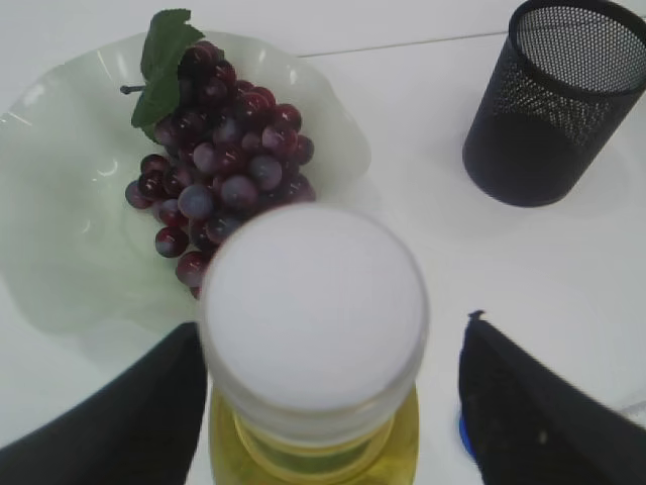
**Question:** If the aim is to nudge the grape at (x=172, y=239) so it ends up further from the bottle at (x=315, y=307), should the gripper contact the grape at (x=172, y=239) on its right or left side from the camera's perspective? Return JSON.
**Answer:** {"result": "right"}

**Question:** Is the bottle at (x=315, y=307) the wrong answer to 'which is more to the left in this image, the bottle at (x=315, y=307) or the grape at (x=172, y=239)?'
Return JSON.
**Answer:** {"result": "yes"}

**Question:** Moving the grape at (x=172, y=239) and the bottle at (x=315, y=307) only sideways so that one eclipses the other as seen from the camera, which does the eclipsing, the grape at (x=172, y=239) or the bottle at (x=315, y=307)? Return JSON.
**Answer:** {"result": "the bottle"}

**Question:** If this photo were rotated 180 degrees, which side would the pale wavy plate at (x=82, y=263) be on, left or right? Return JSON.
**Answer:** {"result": "right"}

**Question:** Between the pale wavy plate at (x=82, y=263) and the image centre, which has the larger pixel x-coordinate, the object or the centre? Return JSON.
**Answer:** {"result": "the centre"}

